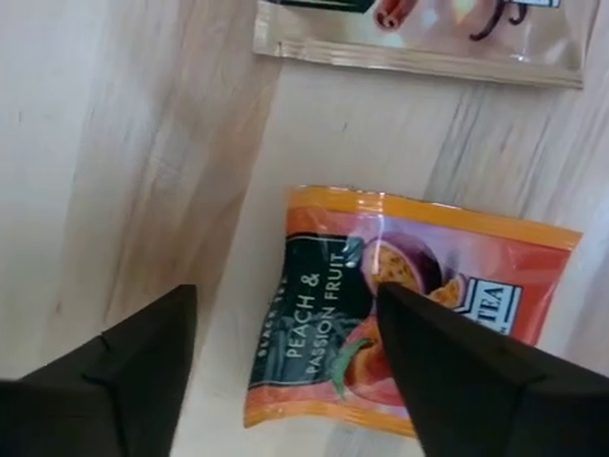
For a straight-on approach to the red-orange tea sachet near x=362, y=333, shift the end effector 19 millimeters right and 6 millimeters down.
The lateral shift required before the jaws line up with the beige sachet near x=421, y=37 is 28 millimeters right.
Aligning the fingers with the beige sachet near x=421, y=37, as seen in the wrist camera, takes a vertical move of 65 millimeters up.
